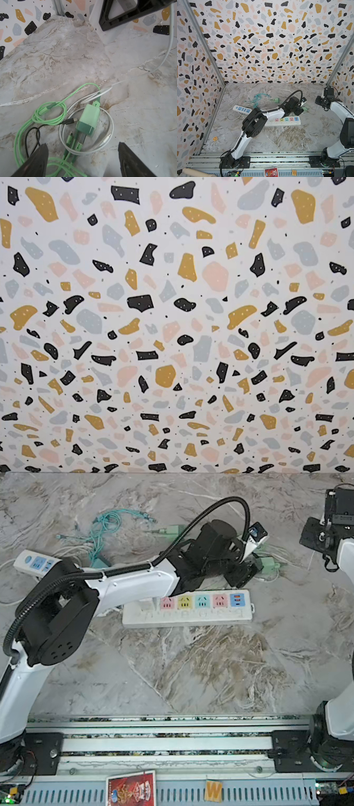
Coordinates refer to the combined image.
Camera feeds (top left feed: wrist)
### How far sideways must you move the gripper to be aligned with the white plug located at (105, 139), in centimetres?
3.7 cm right

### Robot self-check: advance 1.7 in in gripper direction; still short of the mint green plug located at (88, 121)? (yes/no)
yes

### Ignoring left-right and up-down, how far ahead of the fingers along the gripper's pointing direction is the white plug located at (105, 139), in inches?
2.0 in

